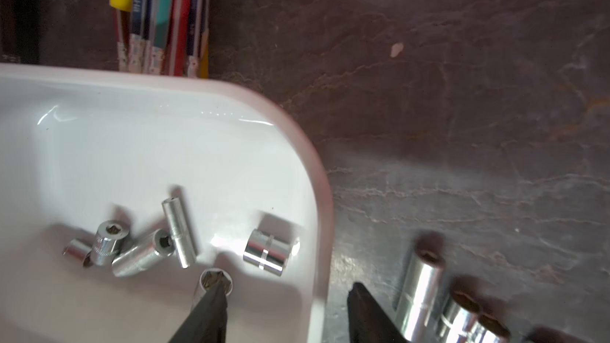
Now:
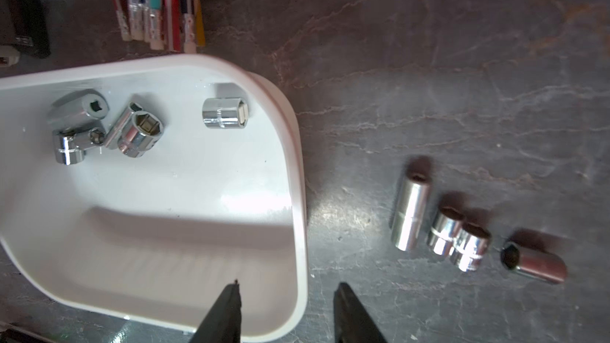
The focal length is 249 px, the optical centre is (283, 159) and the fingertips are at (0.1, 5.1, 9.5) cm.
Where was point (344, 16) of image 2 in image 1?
[357, 77]
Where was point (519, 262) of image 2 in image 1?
out of view
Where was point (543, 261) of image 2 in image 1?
out of view
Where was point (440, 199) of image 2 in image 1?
[452, 282]
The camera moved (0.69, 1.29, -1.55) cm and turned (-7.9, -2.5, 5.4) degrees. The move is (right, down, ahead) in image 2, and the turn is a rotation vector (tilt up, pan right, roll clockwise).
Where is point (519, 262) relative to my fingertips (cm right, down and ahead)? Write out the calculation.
Same point in image 1: out of view, so can't triangulate
Depth ≈ 15.1 cm
Right of the camera ≈ 14.4 cm
Down from the camera ≈ 5.8 cm
Offset = (right, down, depth) - fingertips = (14.4, 5.8, 15.1) - (0.1, 5.1, 9.5) = (14.3, 0.7, 5.6) cm
Between the fingers? no
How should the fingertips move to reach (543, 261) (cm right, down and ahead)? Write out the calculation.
Same point in image 1: out of view, so can't triangulate
Depth ≈ 14.9 cm
Right of the camera ≈ 15.7 cm
Down from the camera ≈ 5.7 cm
Offset = (right, down, depth) - fingertips = (15.7, 5.7, 14.9) - (0.1, 5.1, 9.5) = (15.6, 0.6, 5.4) cm
Between the fingers? no
